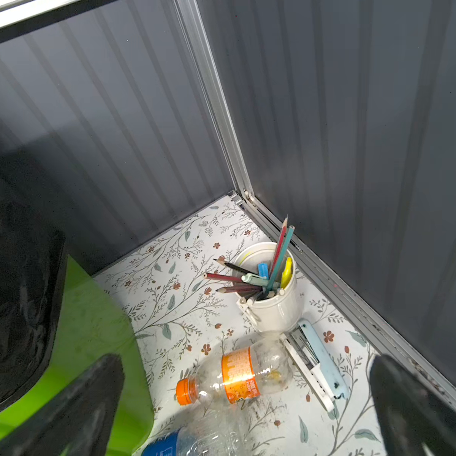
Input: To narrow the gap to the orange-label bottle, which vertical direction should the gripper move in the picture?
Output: down
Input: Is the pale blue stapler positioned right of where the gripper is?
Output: yep
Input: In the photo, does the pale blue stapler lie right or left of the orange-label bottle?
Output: right
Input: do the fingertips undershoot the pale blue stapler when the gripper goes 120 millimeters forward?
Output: yep
